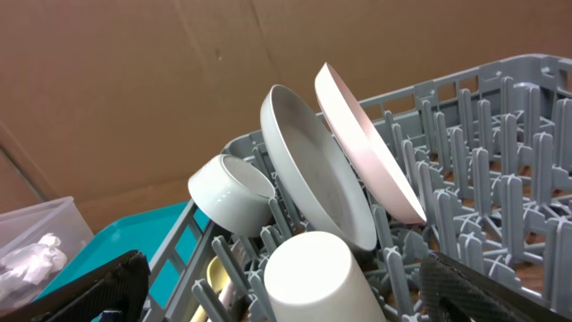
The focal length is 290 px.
Along the tool axis, the cup at [318, 290] sits beyond the tool tip by 4.0 cm.
To line the gripper up with the cup at [318, 290], it should move 1.9 cm right and 5.7 cm down.
For the grey rack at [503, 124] versus the white plate at [316, 174], the item nearer the tool tip is the white plate.
